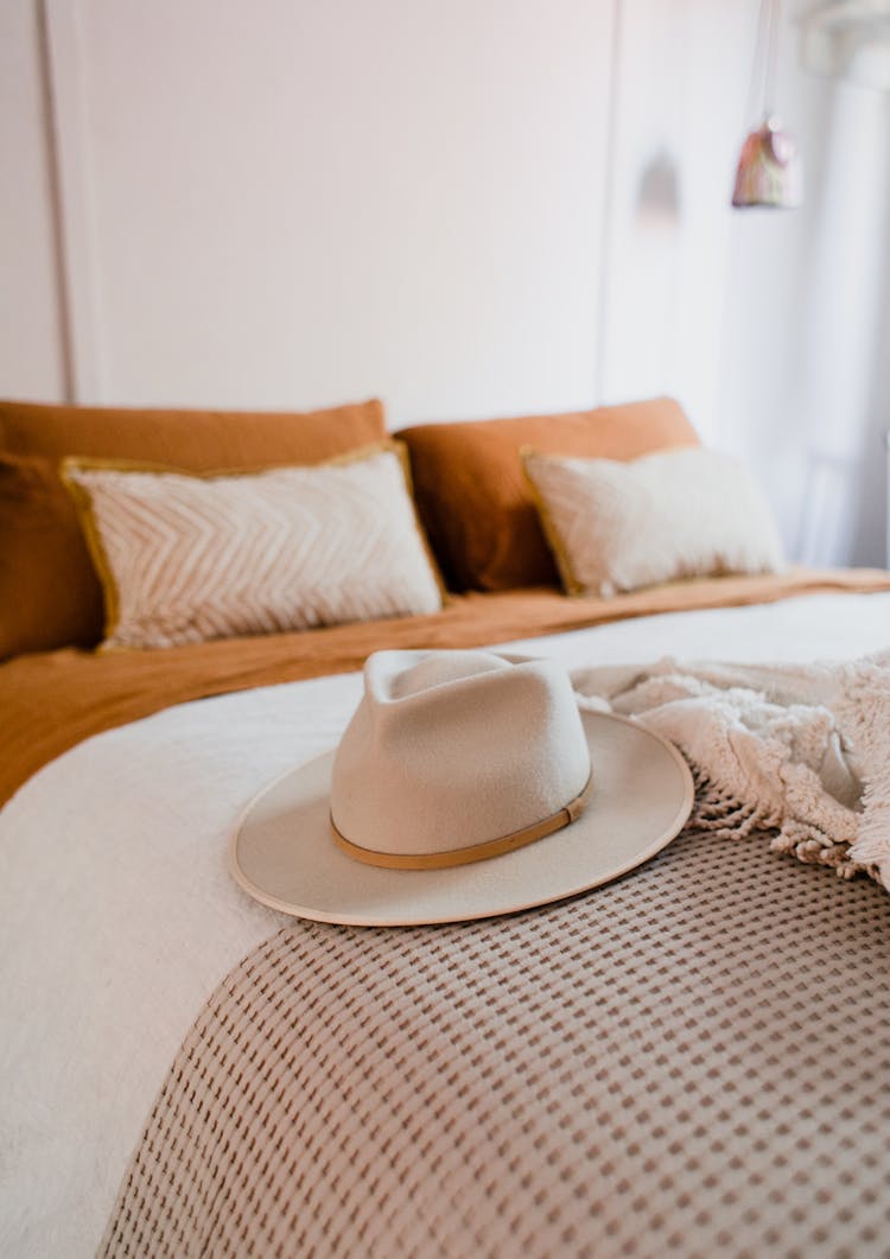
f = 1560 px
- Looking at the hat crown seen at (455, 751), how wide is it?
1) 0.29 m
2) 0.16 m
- 2) 0.16 m
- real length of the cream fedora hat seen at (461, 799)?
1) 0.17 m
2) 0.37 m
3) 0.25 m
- 2) 0.37 m
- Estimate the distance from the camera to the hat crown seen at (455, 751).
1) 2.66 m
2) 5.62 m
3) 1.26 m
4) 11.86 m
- 3) 1.26 m
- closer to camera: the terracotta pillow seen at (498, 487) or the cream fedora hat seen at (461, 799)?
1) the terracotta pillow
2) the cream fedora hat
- 2) the cream fedora hat
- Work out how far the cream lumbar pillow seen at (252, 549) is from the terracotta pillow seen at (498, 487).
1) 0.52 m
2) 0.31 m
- 1) 0.52 m
